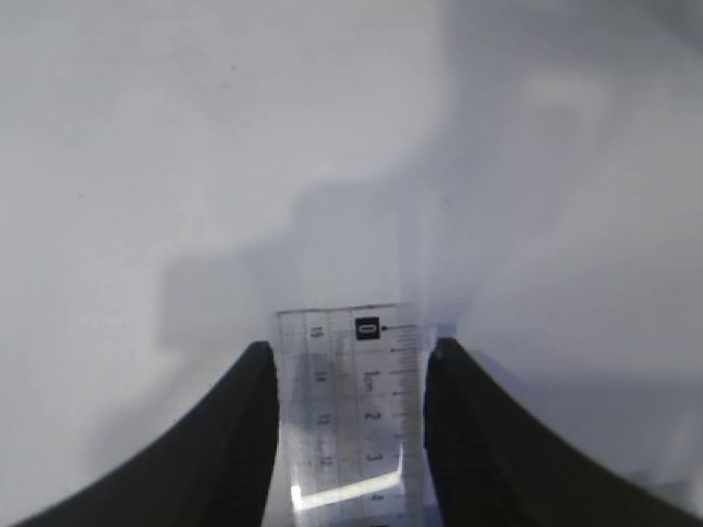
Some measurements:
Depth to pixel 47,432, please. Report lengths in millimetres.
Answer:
139
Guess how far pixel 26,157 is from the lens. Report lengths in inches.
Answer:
5
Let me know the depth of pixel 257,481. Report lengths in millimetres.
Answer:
97
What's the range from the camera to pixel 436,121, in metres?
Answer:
0.13
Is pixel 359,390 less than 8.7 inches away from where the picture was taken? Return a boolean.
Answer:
true
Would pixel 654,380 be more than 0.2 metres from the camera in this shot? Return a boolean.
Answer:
false
